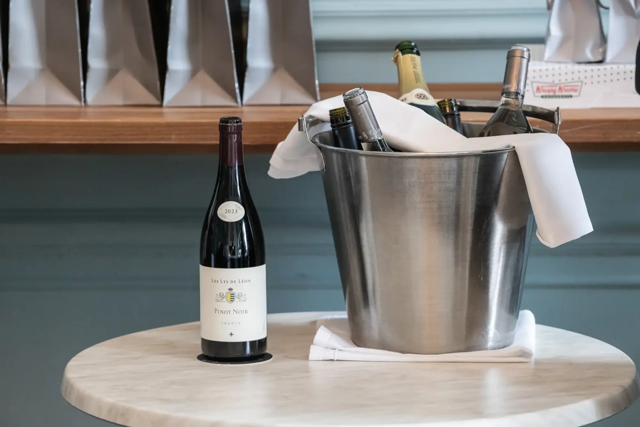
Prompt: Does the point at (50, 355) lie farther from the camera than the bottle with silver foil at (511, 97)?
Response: yes

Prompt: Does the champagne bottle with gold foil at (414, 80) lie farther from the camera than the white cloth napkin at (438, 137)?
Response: yes

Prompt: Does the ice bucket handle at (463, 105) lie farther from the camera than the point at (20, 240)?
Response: no

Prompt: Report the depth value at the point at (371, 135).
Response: 125.5 centimeters

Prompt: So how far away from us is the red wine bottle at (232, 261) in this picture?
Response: 133.9 centimeters

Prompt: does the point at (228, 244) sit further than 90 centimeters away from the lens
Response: yes

